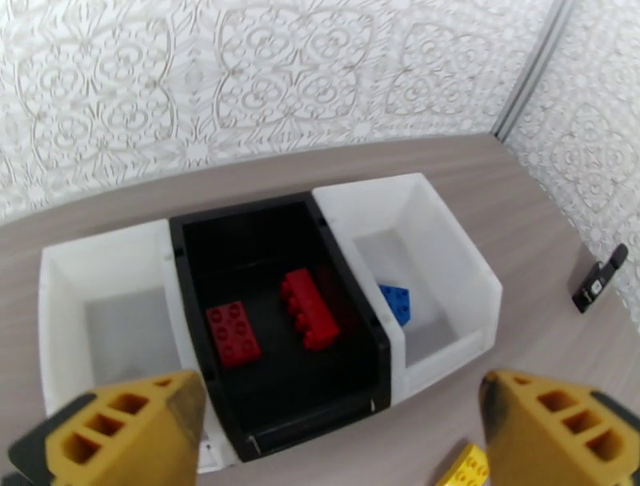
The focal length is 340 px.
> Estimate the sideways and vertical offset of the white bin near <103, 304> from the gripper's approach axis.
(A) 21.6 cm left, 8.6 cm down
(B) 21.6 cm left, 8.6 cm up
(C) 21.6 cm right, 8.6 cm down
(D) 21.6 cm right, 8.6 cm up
A
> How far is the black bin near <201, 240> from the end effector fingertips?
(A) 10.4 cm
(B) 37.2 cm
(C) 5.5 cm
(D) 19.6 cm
D
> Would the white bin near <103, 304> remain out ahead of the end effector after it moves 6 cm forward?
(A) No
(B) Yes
B
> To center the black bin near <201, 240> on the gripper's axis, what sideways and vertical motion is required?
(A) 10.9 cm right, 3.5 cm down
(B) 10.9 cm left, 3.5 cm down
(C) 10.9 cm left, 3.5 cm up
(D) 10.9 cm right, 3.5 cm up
B
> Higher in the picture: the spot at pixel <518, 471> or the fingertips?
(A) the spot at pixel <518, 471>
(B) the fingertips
B
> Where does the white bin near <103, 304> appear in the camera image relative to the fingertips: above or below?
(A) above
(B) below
A
